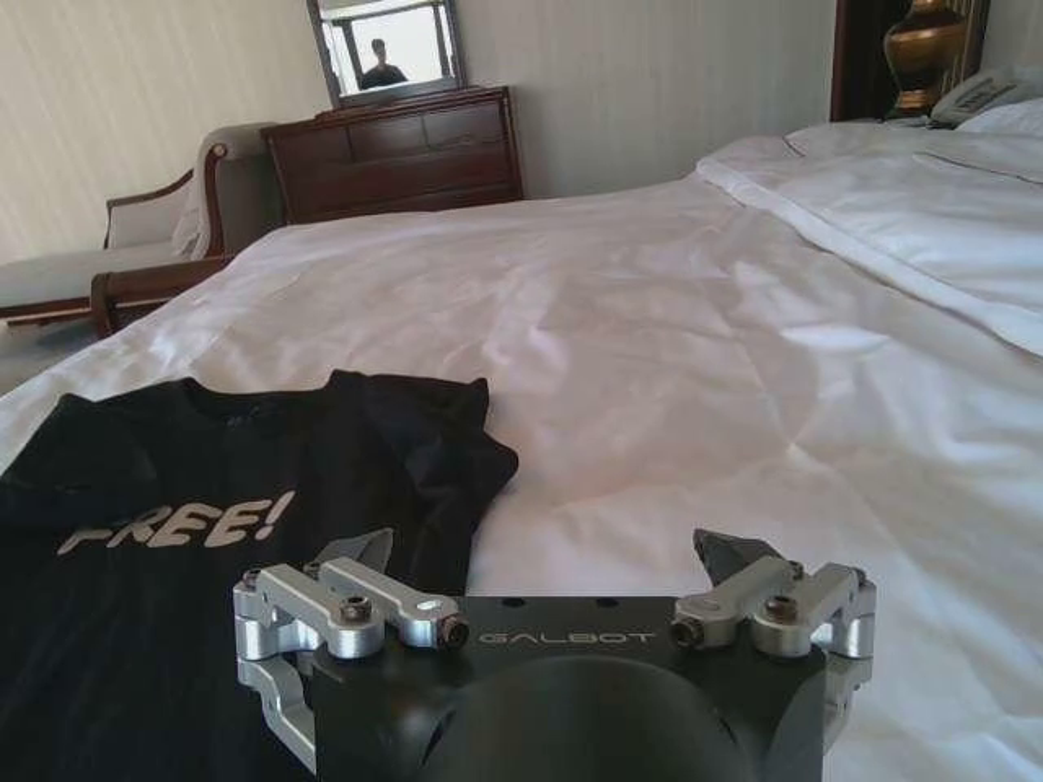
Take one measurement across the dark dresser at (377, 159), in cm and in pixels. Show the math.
Real size ≈ 113.1 cm
Edge pixels: (277, 174), (514, 141)
Size in the image = √((514 - 277)² + (174 - 141)²) = 239 px
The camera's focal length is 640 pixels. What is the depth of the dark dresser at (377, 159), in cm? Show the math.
Distance from the camera = focal length · real size / size in the image = 640 · 113.1 / 239 = 302.9 cm
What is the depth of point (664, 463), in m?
0.468
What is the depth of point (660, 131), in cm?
325.4
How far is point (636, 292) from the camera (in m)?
0.773
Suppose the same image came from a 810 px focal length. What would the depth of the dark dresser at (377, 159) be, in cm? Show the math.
Distance from the camera = focal length · real size / size in the image = 810 · 113.1 / 239 = 383.3 cm
